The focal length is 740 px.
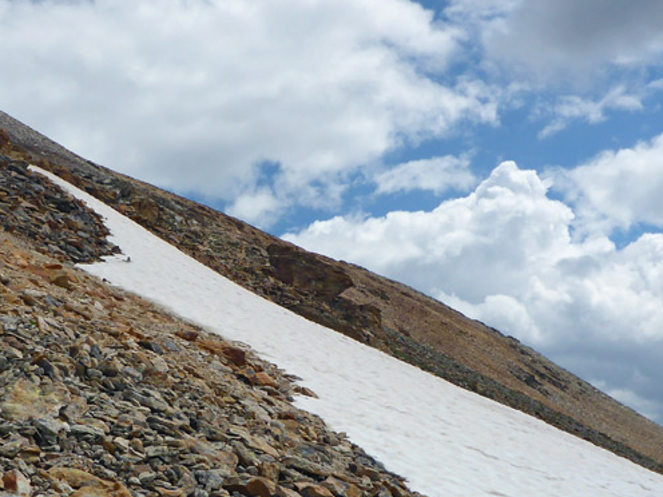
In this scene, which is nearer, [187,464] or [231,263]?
[187,464]

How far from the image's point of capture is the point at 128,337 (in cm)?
1177

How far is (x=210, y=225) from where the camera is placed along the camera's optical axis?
32.8m

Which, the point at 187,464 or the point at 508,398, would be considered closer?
the point at 187,464

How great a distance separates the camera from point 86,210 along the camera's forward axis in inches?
896

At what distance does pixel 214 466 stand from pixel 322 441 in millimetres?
3209

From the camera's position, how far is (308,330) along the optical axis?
70.3 feet

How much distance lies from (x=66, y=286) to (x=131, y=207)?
14.7 m

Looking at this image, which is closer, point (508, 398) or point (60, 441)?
point (60, 441)

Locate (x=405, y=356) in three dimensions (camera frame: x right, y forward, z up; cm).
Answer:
(258, 2643, -389)

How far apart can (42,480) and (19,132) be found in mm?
34922

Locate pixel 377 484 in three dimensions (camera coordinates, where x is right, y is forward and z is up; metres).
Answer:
(0.66, 10.56, -3.45)

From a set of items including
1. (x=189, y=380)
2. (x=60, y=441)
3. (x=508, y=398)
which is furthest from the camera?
(x=508, y=398)

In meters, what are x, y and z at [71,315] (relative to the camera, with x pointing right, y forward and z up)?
(-4.25, 11.58, -1.10)

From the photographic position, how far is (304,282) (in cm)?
2813

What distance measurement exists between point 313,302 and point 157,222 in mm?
7080

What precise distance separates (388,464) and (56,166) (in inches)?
986

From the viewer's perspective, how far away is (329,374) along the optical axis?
16.5m

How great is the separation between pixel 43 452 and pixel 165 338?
5432mm

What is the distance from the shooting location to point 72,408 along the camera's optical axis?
864 cm

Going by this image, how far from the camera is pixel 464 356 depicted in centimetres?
3987

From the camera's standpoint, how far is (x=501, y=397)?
88.0 ft

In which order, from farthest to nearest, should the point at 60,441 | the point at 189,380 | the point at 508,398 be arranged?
the point at 508,398 > the point at 189,380 > the point at 60,441
